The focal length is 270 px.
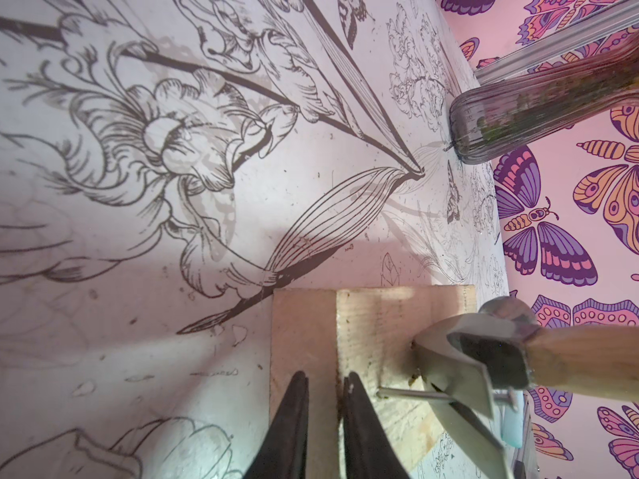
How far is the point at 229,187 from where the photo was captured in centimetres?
11.7

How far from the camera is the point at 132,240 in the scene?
3.56 inches

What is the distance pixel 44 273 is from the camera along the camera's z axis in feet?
0.25

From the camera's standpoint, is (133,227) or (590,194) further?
(590,194)

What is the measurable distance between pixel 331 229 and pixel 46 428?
0.432 ft

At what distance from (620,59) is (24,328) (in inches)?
19.77

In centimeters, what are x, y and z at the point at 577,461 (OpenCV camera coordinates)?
(56.5, 45.4, 57.6)

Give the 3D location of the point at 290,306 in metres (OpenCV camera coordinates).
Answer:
(-0.013, 0.028, 0.120)

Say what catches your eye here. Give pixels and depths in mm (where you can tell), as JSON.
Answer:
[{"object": "wooden block", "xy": [372, 323], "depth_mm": 118}, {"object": "nail", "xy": [415, 392]}]

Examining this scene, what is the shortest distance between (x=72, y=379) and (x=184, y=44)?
116 mm

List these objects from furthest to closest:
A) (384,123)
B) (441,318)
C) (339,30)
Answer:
(384,123), (339,30), (441,318)

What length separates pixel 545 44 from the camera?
57.1 cm

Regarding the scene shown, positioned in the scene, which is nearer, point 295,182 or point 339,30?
point 295,182

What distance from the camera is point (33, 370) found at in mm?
72

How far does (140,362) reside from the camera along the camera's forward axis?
0.291ft

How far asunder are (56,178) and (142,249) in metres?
0.03

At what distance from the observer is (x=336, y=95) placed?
0.18 m

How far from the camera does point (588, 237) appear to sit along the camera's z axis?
551 millimetres
